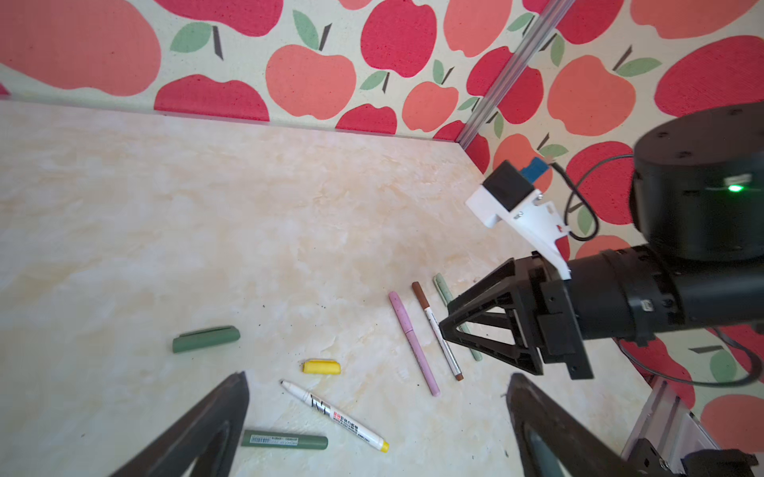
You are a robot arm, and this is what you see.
[request] If the gripper pulled the sage green pen at pixel column 444, row 292 sideways toward itself, which way would the sage green pen at pixel column 444, row 292 slide, left or right, from the camera's view? Answer in JSON.
[reply] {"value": "left"}
[request] Would the sage green pen at pixel column 444, row 292 need a longer hook than the yellow cap at pixel column 314, row 366 to pull it in to the camera? Answer in JSON.
[reply] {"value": "yes"}
[request] If the gripper always grabs whichever remaining object is closest to the camera, would it grab the sage green pen at pixel column 444, row 292 earlier than the yellow cap at pixel column 314, row 366? Answer in JSON.
[reply] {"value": "no"}
[request] If a person described the yellow cap at pixel column 314, row 366 as being to the left of the sage green pen at pixel column 444, row 292 here, did they get it right? Answer in JSON.
[reply] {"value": "yes"}
